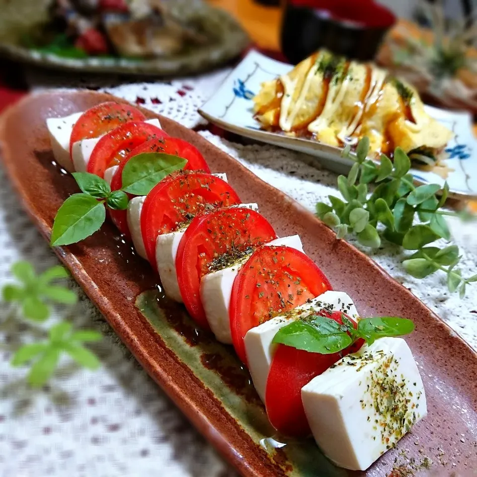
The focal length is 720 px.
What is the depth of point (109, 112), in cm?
44.5
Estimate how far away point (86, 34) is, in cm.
61.7
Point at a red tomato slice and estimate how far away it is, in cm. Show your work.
Position in the image: (293, 381)
Edges: (273, 425), (336, 312)
Apparent size = sqrt((336 - 273)**2 + (425 - 312)**2) = 129 px
True size ~ 5.9 cm
Distance = focal length * true size / apparent size = 720 * 5.9 / 129 = 32.9 cm
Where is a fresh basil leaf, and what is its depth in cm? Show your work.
Position in the image: (314, 336)
Edges: (276, 334), (351, 339)
Apparent size = sqrt((351 - 276)**2 + (339 - 334)**2) = 75 px
True size ~ 3.4 cm
Distance = focal length * true size / apparent size = 720 * 3.4 / 75 = 32.6 cm
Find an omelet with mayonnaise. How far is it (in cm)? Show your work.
Position in the image: (350, 107)
Edges: (261, 88), (451, 132)
Apparent size = sqrt((451 - 261)**2 + (132 - 88)**2) = 195 px
True size ~ 15.0 cm
Distance = focal length * true size / apparent size = 720 * 15.0 / 195 = 55.4 cm
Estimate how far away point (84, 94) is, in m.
0.493
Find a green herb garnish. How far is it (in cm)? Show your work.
Position in the image: (338, 333)
Edges: (274, 338), (413, 326)
Apparent size = sqrt((413 - 274)**2 + (338 - 326)**2) = 140 px
True size ~ 6.4 cm
Distance = focal length * true size / apparent size = 720 * 6.4 / 140 = 32.9 cm
